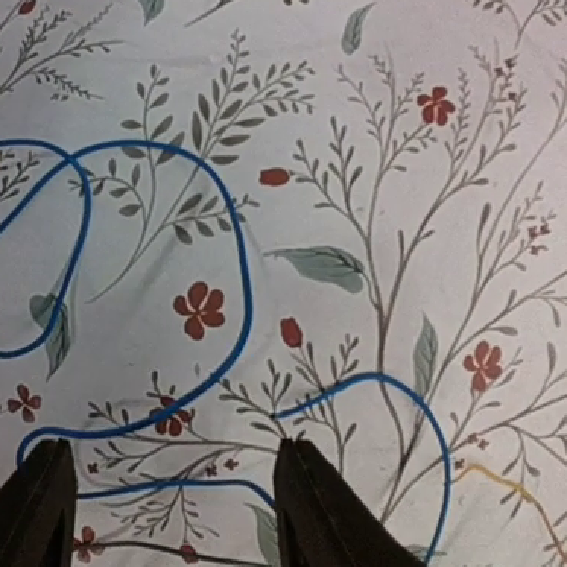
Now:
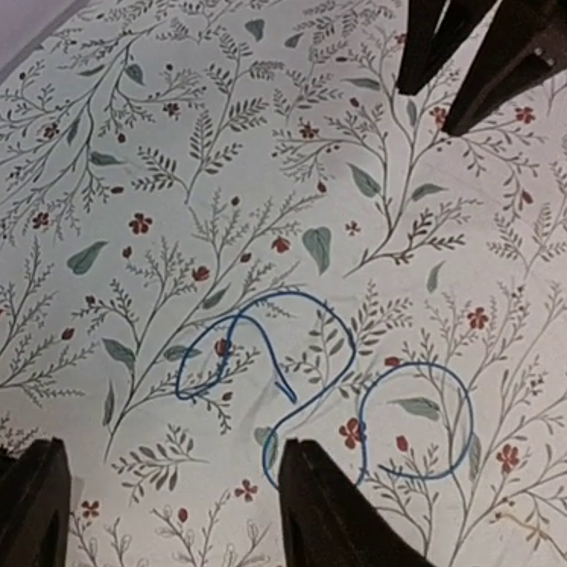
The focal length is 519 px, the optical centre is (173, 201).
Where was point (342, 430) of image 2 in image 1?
[180, 305]
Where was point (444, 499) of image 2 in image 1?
[366, 435]
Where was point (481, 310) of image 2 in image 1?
[441, 93]
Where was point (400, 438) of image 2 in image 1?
[288, 323]
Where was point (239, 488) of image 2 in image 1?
[13, 399]
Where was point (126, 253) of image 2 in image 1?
out of view
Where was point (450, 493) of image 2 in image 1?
[378, 425]
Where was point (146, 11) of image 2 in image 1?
out of view
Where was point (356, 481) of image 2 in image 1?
[206, 397]
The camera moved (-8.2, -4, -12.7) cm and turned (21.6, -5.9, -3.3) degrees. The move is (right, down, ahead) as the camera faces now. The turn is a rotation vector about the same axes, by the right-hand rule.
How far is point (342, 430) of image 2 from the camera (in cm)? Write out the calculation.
Match in image 1: (180, 305)
Lens distortion: too large to triangulate
Depth by eye ≈ 26.4 cm
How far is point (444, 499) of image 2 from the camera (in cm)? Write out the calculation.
Match in image 1: (366, 435)
Lens distortion: too large to triangulate
Depth by eye ≈ 22.7 cm
